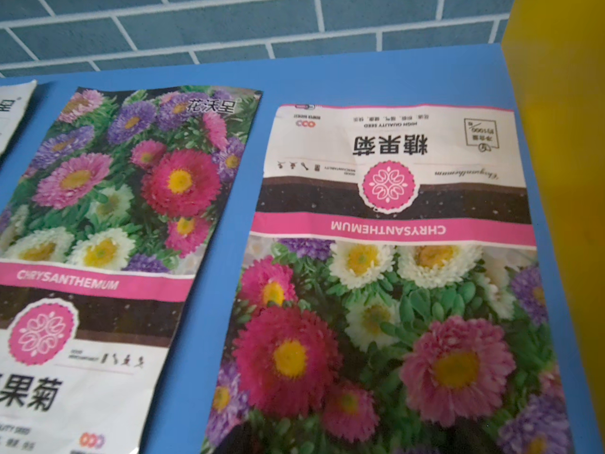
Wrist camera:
Checking the upright chrysanthemum packet located at (84,277) against the upside-down chrysanthemum seed bag located at (393,273), the one with less depth is the upside-down chrysanthemum seed bag.
Checking the spot at pixel (407,184) against the spot at pixel (374,316), the one with less depth is the spot at pixel (374,316).
Checking the spot at pixel (284,201) against the spot at pixel (156,47), the one with less depth is the spot at pixel (284,201).
Checking the spot at pixel (270,0) against the spot at pixel (79,451), the one with less depth is the spot at pixel (79,451).
The camera is separated from the spot at pixel (428,122) by 15.1 centimetres.
